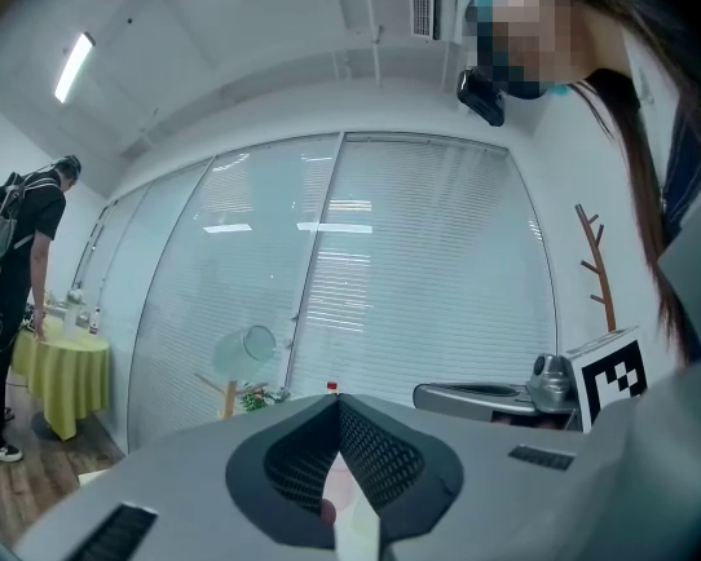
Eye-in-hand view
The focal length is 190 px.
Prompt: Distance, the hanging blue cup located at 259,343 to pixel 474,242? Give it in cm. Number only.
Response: 88.4

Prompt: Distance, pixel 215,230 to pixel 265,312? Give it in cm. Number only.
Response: 63.8

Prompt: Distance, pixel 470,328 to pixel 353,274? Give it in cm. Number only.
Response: 49.5

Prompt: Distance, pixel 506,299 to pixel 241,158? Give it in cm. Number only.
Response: 182.7

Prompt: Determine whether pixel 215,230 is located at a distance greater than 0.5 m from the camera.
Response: Yes.

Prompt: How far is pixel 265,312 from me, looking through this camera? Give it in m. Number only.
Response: 0.765

